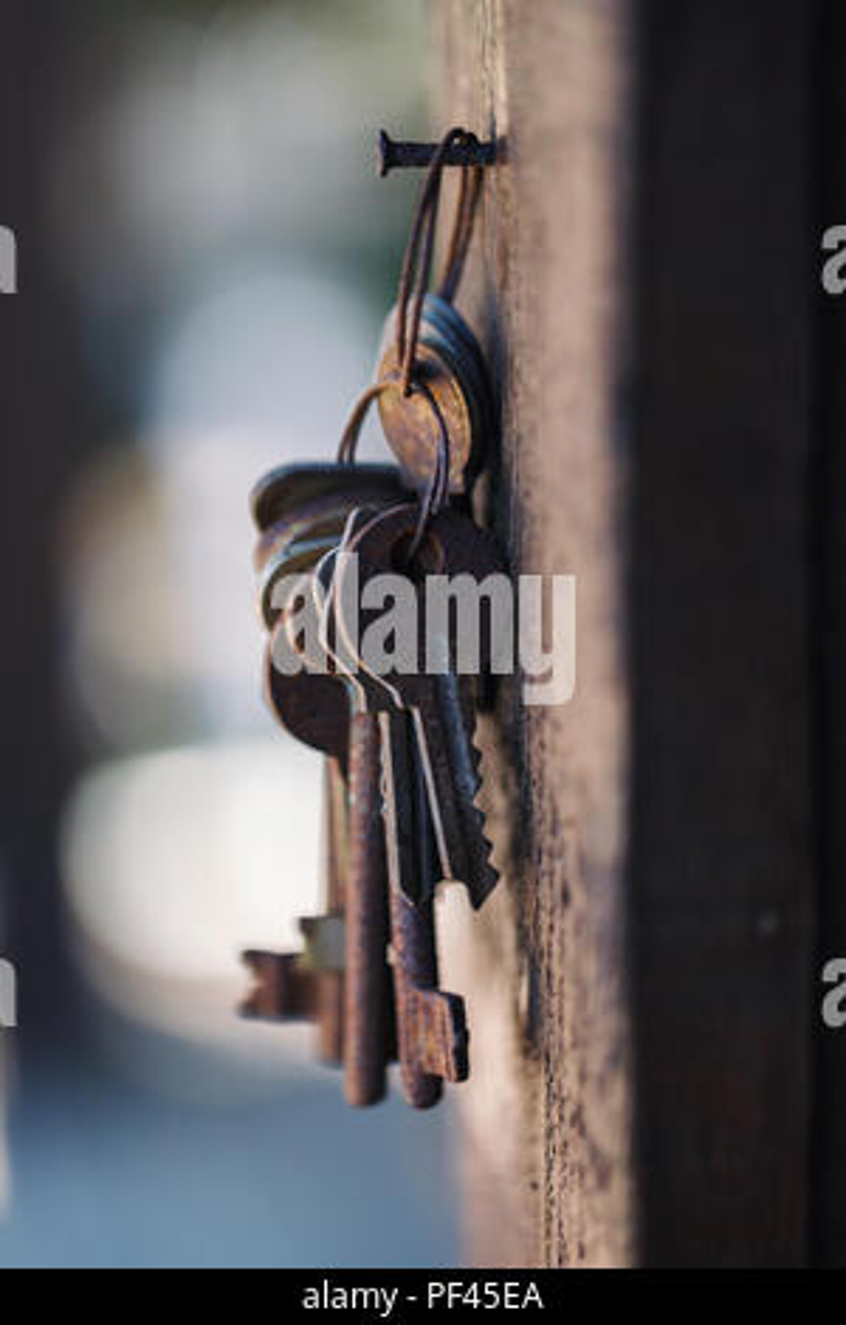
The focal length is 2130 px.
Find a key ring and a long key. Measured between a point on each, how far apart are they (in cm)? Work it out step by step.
Key ring: pixel (427, 241), depth: about 32.1 cm
Long key: pixel (407, 892), depth: about 29.2 cm
Offset across the image: about 9.5 cm
Depth offset = 32.1 - 29.2 = 2.9 cm
Total distance = sqrt(offset across the image^2 + depth offset^2) = sqrt(9.5^2 + 2.9^2) = 9.9 cm
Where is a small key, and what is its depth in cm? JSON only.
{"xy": [441, 689], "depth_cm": 29.3}
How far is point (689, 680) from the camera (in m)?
0.25
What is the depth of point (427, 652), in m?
0.29
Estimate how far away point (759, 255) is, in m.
0.25
